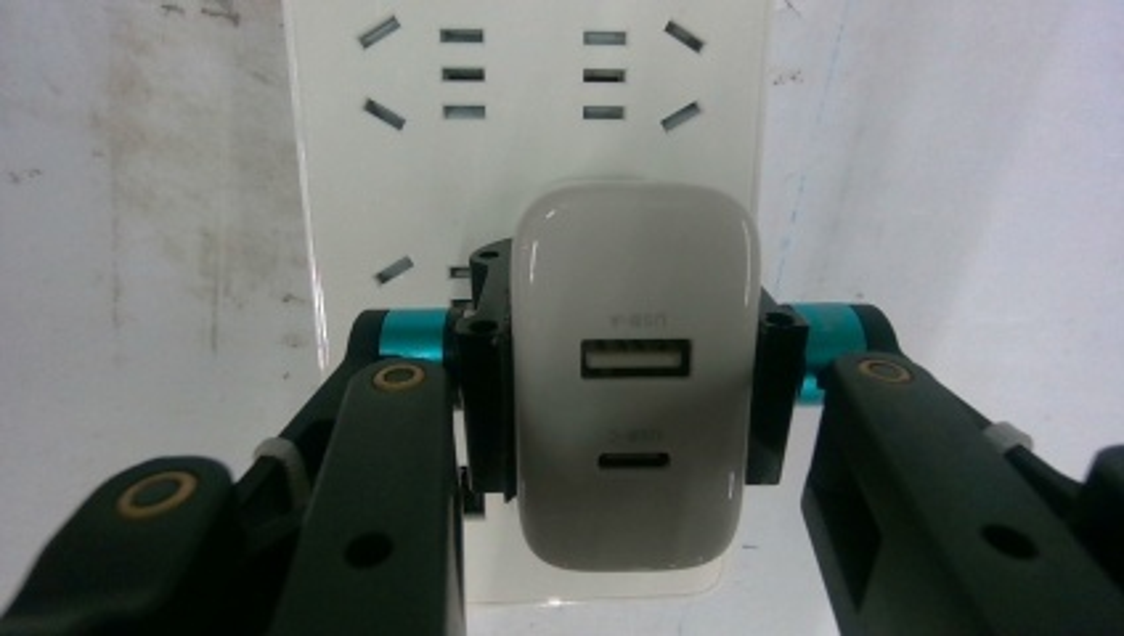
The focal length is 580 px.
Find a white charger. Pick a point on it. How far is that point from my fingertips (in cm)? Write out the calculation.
Where the fingertips would meet: at (606, 351), depth ≈ 11.2 cm
White charger: at (637, 258), depth ≈ 8.2 cm
Ahead = object depth - fingertip depth = 8.2 - 11.2 = -3.0 cm
Right of the fingertips ≈ 0.2 cm
Down from the fingertips ≈ -1.5 cm
Total distance = √(ahead² + right² + down²) = √((-3.0)² + 0.2² + (-1.5)²) = 3.4 cm
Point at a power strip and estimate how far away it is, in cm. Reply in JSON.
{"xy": [473, 99], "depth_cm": 10.4}
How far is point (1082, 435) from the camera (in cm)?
16.0
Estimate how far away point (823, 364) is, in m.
0.090
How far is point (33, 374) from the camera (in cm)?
14.2
